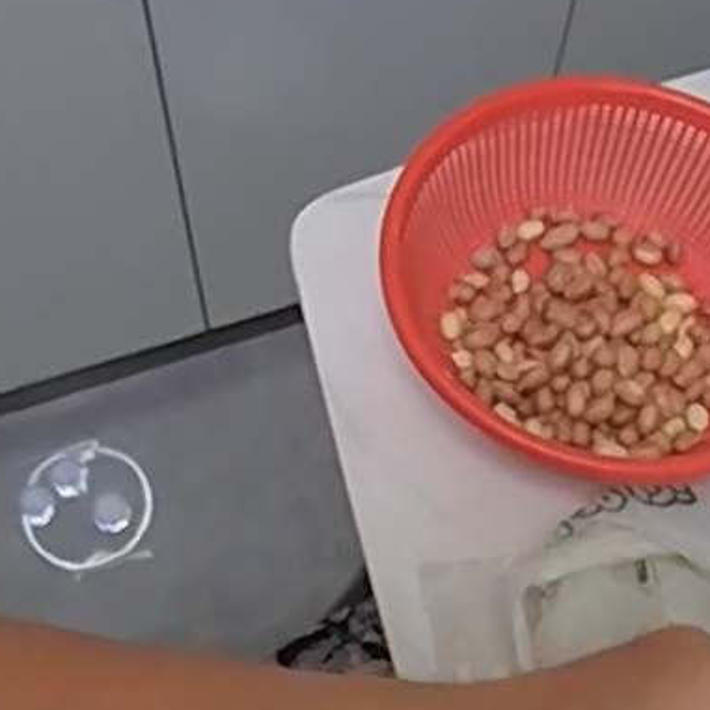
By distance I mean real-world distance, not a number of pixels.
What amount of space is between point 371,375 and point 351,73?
59.8 cm

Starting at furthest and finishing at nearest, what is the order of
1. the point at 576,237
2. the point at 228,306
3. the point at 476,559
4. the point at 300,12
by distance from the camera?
1. the point at 228,306
2. the point at 300,12
3. the point at 576,237
4. the point at 476,559

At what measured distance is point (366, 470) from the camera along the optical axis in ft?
1.473

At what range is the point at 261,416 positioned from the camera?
1293 mm

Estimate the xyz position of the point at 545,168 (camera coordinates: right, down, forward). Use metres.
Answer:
(0.086, -0.084, 0.505)

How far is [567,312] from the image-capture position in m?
0.457

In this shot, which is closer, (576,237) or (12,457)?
(576,237)

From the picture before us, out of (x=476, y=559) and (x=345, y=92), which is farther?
(x=345, y=92)

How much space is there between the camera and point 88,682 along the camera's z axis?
31.9 cm

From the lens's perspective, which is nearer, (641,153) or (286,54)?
(641,153)

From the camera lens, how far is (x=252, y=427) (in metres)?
1.294

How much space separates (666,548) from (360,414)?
0.466 feet

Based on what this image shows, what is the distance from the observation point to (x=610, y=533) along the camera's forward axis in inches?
14.88

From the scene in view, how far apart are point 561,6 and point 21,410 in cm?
72.4

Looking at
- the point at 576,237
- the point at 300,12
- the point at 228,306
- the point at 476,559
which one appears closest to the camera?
the point at 476,559

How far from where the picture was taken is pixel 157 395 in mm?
1296

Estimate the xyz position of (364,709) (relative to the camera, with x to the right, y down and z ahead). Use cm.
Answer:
(0.2, 9.2, 29.2)

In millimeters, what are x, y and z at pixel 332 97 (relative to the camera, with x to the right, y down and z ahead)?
(-20, -237, 1036)

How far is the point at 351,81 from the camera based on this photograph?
1020mm

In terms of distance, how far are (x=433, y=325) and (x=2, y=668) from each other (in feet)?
0.736

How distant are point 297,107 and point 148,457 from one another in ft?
1.556

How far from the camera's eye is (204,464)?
1300 mm
